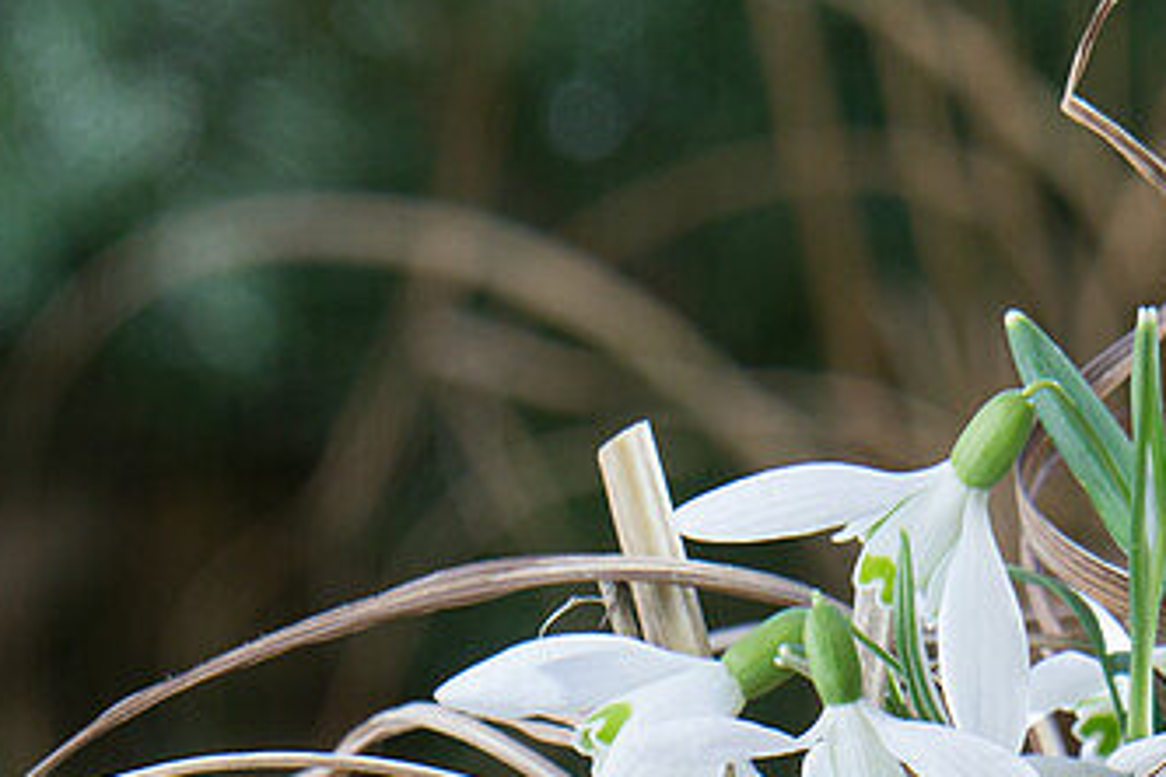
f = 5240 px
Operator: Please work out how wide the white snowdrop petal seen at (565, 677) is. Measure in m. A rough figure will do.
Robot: About 0.01 metres
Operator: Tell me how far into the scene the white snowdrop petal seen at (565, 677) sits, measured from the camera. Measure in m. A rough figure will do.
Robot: About 0.52 metres
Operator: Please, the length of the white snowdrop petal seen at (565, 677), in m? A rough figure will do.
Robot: About 0.03 metres
